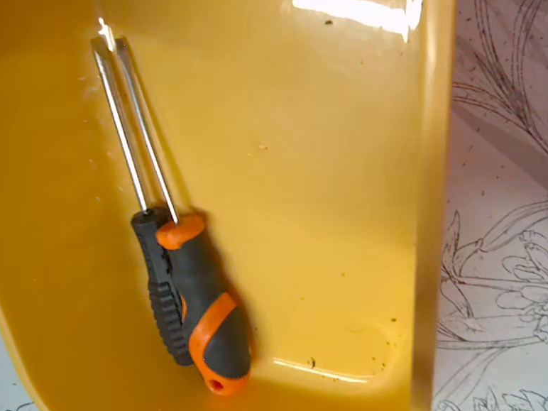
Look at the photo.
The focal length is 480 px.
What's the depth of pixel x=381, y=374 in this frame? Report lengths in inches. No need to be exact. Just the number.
8

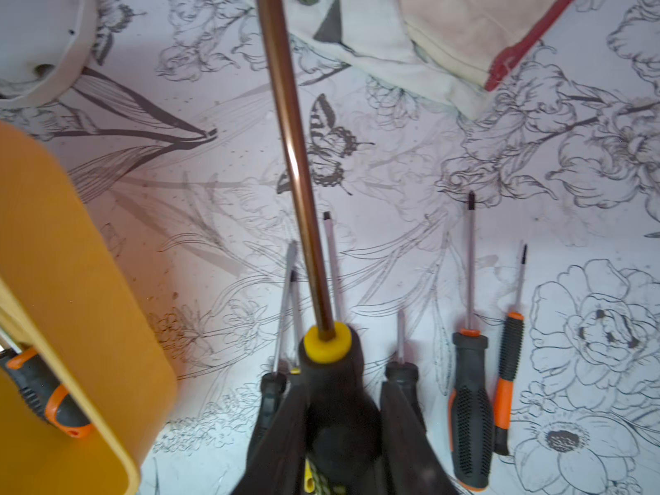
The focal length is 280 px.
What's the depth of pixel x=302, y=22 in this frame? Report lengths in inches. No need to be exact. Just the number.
10

